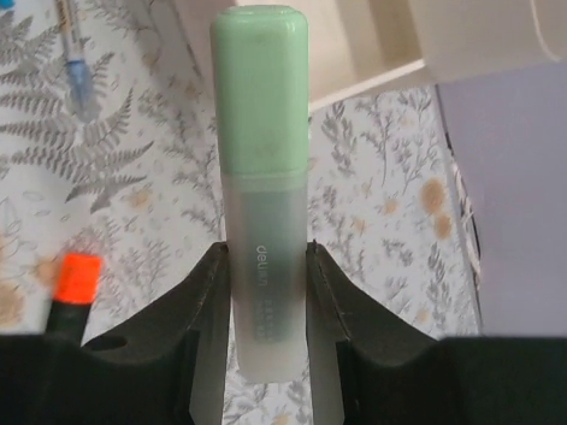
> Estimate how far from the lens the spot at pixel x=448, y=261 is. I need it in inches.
22.4 inches
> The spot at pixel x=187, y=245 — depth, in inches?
15.4 inches
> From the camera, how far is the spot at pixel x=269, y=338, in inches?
5.6 inches
